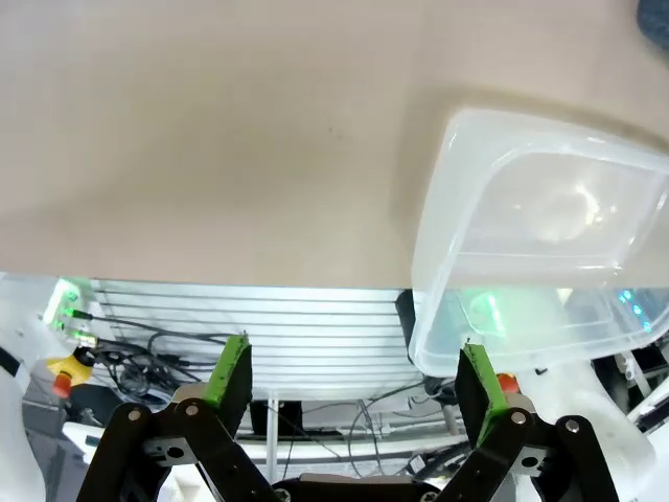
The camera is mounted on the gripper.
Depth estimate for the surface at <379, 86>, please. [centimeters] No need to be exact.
24 centimeters

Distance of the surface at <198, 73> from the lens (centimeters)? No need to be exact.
22 centimeters

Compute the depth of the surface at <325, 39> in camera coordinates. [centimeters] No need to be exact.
22 centimeters

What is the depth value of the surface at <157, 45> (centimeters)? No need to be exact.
21 centimeters

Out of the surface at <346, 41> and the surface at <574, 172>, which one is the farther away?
the surface at <574, 172>

